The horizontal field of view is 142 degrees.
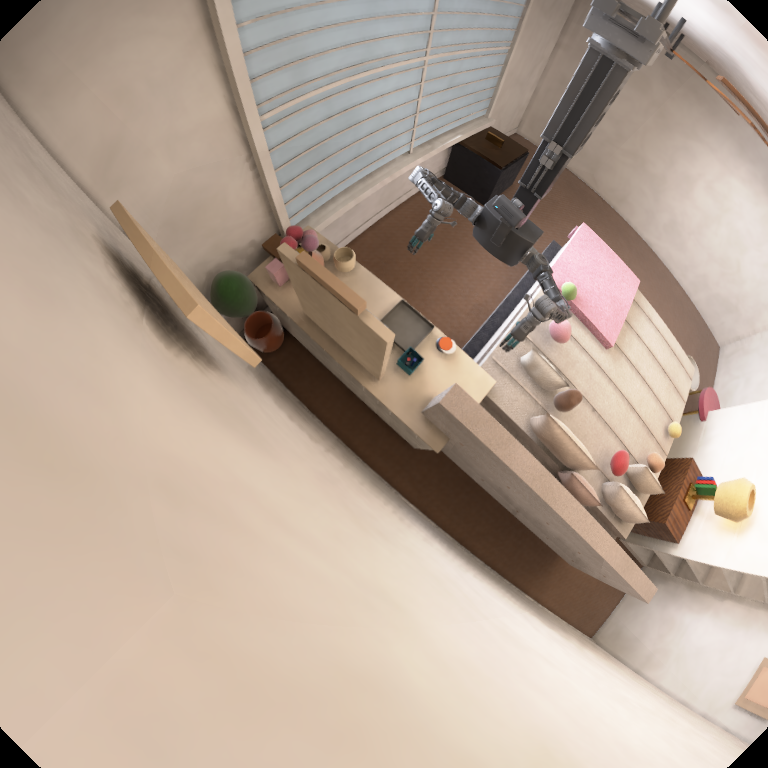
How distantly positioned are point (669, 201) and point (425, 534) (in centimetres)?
472.9

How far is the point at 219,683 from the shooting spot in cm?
7.8

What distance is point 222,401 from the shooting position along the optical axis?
0.525 meters

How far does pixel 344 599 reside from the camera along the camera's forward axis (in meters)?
0.252

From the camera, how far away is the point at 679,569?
1660mm

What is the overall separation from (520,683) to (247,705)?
439 mm

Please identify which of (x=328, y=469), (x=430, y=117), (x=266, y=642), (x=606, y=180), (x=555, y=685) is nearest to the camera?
(x=266, y=642)

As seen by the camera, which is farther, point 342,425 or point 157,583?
point 342,425

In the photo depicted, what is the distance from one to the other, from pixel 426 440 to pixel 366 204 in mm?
2029

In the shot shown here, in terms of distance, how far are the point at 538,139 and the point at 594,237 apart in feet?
8.687

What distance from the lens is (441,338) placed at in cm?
164.6

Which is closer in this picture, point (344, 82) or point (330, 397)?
point (344, 82)

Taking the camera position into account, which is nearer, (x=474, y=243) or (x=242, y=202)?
(x=242, y=202)

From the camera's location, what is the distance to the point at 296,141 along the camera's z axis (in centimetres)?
122.5

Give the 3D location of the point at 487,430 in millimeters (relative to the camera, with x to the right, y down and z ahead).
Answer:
(418, 188, 1198)

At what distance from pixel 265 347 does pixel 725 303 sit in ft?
19.324

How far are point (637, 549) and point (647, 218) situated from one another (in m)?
4.165

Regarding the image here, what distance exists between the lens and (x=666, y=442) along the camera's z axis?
172.2cm

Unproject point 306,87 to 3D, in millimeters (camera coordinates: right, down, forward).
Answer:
(-365, -1395, 952)

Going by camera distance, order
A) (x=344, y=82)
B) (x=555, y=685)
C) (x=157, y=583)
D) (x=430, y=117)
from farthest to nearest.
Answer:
(x=430, y=117)
(x=344, y=82)
(x=555, y=685)
(x=157, y=583)

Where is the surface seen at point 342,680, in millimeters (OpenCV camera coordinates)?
(-27, 193, 135)

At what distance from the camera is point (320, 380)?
2388mm

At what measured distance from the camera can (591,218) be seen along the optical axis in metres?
2.978
